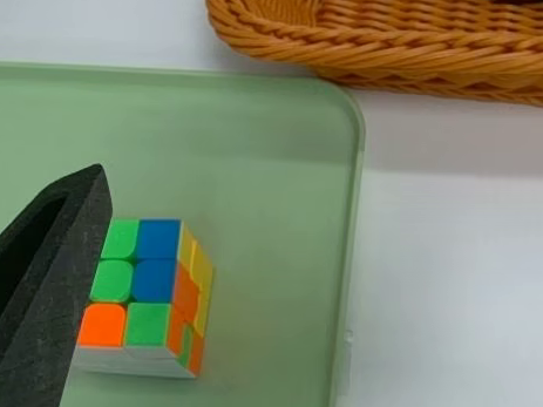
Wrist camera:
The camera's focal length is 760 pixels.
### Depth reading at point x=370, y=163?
around 38.9 cm

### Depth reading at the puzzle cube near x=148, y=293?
around 31.4 cm

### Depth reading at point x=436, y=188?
around 37.7 cm

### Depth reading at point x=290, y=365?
around 35.0 cm

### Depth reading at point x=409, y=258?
around 36.3 cm

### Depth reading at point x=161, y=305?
around 31.1 cm

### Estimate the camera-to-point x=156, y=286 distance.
around 31.5 cm

